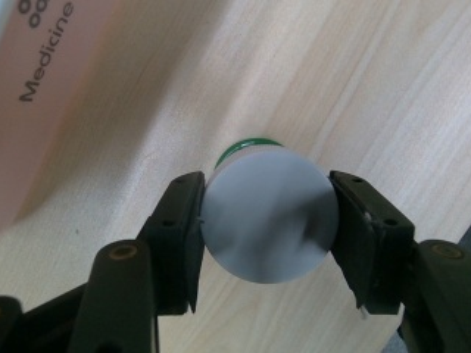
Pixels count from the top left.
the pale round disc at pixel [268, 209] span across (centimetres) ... 3.7
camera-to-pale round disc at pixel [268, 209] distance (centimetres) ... 8.7
